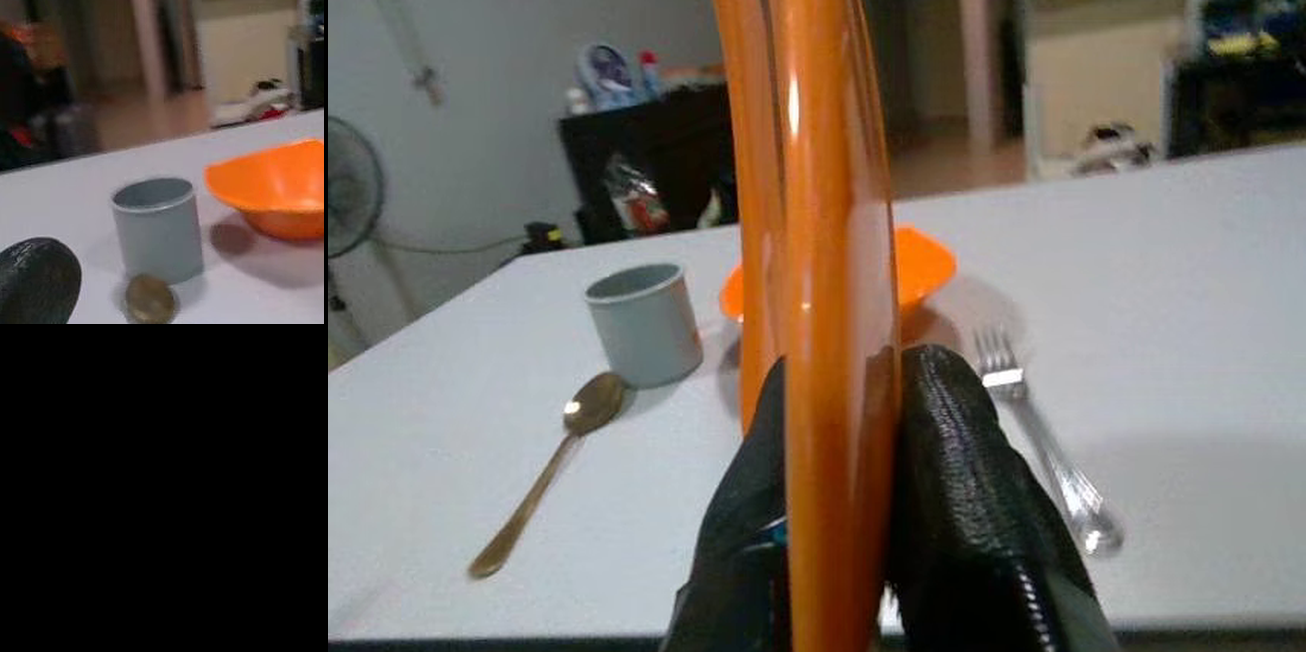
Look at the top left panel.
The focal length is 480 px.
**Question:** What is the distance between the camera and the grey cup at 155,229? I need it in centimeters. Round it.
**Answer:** 42 centimeters.

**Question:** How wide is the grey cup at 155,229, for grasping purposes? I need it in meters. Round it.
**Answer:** 0.07 meters.

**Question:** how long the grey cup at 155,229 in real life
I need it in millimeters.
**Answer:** 105 millimeters.

